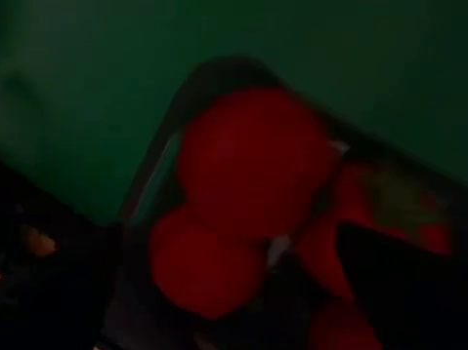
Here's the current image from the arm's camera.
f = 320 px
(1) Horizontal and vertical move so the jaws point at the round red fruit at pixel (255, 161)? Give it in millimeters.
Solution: The offset is 13 mm right and 14 mm up.
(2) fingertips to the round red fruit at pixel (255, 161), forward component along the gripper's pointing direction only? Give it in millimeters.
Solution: Estimated 39 mm.
